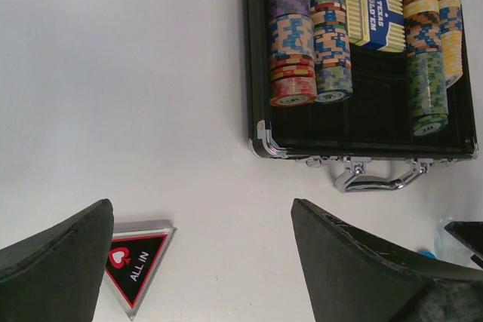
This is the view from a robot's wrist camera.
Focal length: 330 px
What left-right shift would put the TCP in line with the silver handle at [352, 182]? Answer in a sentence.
The left/right displacement of the silver handle at [352, 182] relative to the tool tip is 15.1 cm right.
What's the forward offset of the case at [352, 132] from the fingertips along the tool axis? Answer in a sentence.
Depth-wise, along the approach, the case at [352, 132] lies in front of the fingers by 15.2 cm.
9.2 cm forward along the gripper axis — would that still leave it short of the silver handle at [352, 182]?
Yes
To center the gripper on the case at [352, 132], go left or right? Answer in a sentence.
The lateral correction needed for the case at [352, 132] is to the right.
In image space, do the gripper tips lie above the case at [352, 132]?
No.
